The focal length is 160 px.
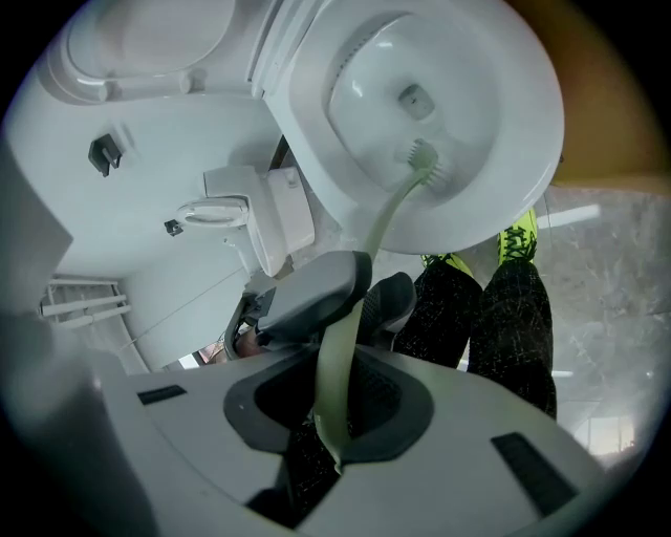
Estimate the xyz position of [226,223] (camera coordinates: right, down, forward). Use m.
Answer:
(-0.819, -0.341, 1.073)

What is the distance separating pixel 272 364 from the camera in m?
0.071

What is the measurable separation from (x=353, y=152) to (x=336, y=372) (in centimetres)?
35.3

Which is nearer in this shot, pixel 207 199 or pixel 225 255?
pixel 207 199

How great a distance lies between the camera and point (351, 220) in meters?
0.217

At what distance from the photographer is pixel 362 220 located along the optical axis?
0.668ft

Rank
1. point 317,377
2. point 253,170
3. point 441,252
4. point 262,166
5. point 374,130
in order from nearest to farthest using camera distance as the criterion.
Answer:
point 317,377
point 441,252
point 374,130
point 253,170
point 262,166

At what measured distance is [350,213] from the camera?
21.3 centimetres

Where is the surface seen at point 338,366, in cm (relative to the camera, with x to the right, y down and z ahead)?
(0.3, 5.7, 8.3)

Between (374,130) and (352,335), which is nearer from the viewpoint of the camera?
(352,335)

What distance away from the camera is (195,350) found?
2.308 m

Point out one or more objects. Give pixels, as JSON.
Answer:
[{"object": "brush", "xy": [385, 220]}, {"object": "toilet bowl", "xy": [524, 137]}]

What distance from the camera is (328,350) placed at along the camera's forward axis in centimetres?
8.7

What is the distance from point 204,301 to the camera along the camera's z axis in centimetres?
242.5

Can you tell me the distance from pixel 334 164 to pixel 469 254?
0.522 m

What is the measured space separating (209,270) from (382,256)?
2957 millimetres

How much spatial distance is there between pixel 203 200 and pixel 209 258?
2204mm

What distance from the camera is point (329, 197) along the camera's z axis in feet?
0.766
